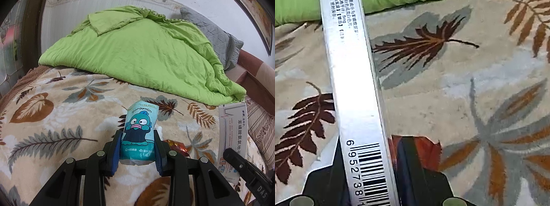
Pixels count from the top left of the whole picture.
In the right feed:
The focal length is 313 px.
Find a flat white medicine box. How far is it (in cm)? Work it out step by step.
Location: (353, 78)
Edge pixels: (336, 119), (382, 111)
Size in the image = sqrt((382 - 336)**2 + (119 - 111)**2) = 47 px
Actual size ~ 1.5 cm
Distance = focal length * actual size / size in the image = 313 * 1.5 / 47 = 10.0 cm
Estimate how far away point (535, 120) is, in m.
0.230
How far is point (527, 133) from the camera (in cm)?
22.5
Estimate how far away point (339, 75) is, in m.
0.100
